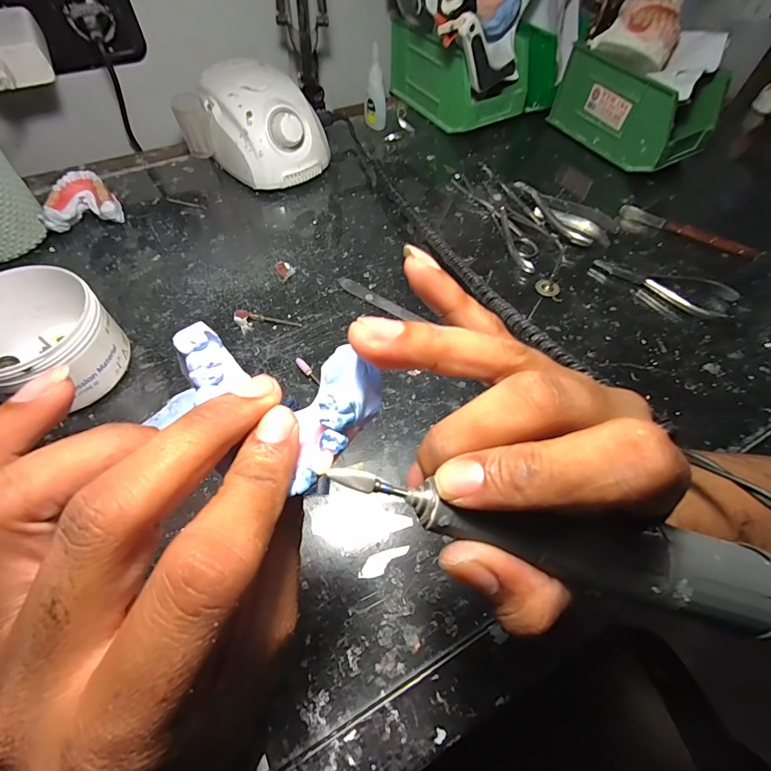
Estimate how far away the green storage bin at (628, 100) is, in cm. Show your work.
Edges: (554, 99), (715, 128)
Real size across the line of sight: about 20.1 cm
Size in the image = sqrt((715 - 554)^2 + (128 - 99)^2) = 164 px
Focal length: about 390 px
Distance = focal length * real size / size in the image = 390 * 20.1 / 164 = 47.8 cm
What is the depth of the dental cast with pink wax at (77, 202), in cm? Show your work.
Edges: (42, 211), (124, 211)
Real size across the line of sight: about 8.2 cm
Size in the image = 124 - 42 = 82 px
Distance = focal length * real size / size in the image = 390 * 8.2 / 82 = 39.0 cm
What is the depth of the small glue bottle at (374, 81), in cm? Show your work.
Edges: (375, 41), (375, 130)
Real size across the line of sight: about 11.0 cm
Size in the image = 130 - 41 = 89 px
Distance = focal length * real size / size in the image = 390 * 11.0 / 89 = 48.2 cm
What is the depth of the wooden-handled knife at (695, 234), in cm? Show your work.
Edges: (618, 212), (753, 258)
Real size across the line of sight: about 15.1 cm
Size in the image = sqrt((753 - 618)^2 + (258 - 212)^2) = 143 px
Distance = focal length * real size / size in the image = 390 * 15.1 / 143 = 41.2 cm
